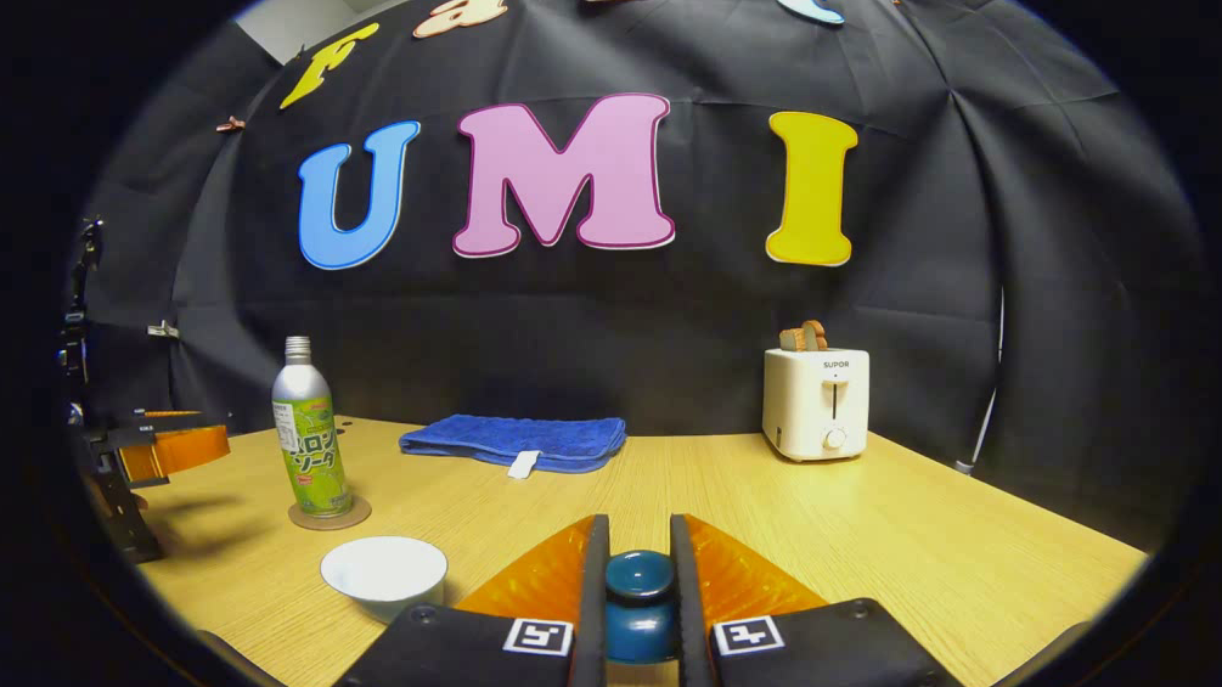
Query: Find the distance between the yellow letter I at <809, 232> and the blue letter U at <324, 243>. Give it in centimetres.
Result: The distance of the yellow letter I at <809, 232> from the blue letter U at <324, 243> is about 92.7 centimeters.
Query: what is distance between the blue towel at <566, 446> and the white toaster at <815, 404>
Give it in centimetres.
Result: A straight line from the blue towel at <566, 446> to the white toaster at <815, 404> would be 36.1 centimeters long.
